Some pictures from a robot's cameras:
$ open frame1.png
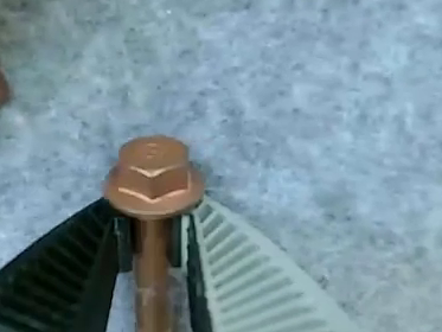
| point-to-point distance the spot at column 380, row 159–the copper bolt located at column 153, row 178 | 5 cm |
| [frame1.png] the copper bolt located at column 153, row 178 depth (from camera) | 10 cm |
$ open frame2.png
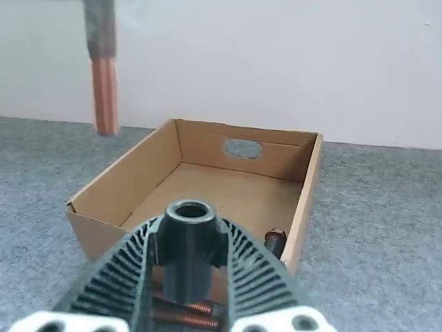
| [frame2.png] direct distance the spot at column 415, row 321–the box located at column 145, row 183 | 27 cm |
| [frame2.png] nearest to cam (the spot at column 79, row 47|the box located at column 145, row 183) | the box located at column 145, row 183 |
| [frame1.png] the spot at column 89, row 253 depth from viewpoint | 10 cm |
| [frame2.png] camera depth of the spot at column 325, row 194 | 35 cm |
